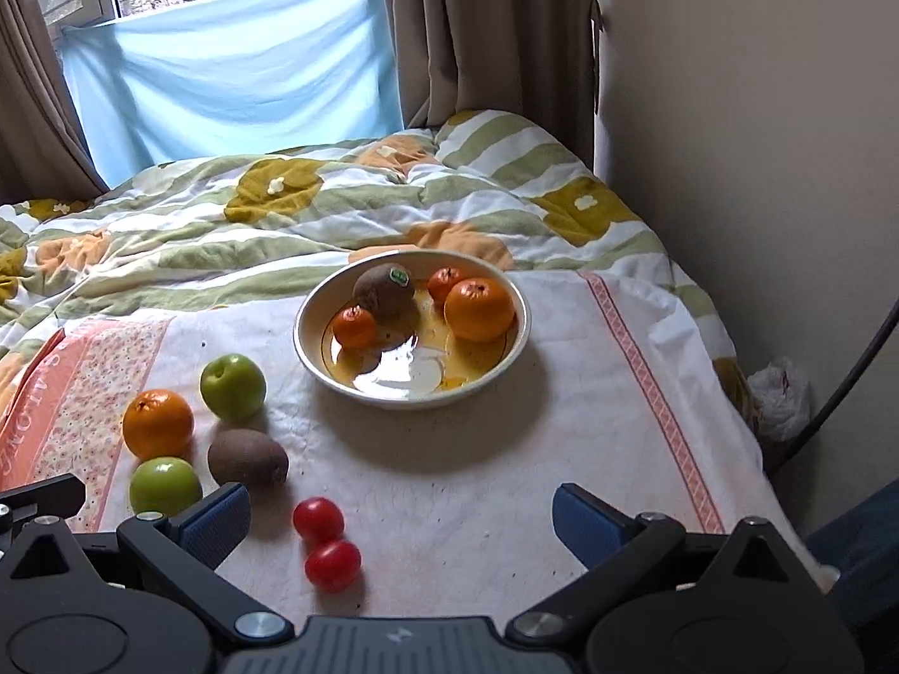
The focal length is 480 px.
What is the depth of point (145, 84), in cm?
123.8
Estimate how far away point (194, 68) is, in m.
1.237
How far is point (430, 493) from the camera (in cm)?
31.5
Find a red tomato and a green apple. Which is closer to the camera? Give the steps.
Red tomato: pixel (335, 562), depth ≈ 26.4 cm
Green apple: pixel (233, 387), depth ≈ 34.8 cm
Compare the depths: 26.4 < 34.8
Answer: red tomato
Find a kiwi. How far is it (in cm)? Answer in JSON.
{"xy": [244, 456], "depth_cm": 30.7}
